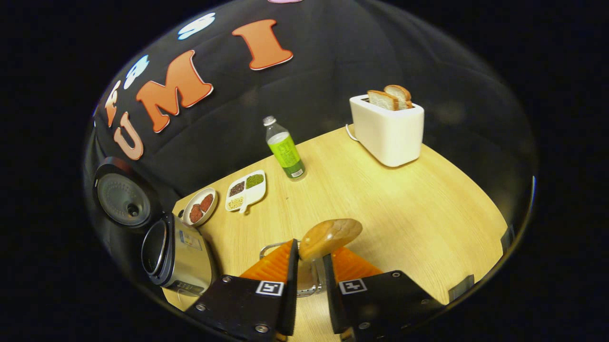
checking depth order, the point at (421, 115) or the point at (196, 205) nearer the camera?
the point at (421, 115)
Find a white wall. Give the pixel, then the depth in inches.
no white wall in view
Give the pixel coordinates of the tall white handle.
can't see any tall white handle
What depth would a depth sensor at the camera report for the green bottle?
15.3in
distance camera the white toaster
10.9in
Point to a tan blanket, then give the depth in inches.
no tan blanket in view
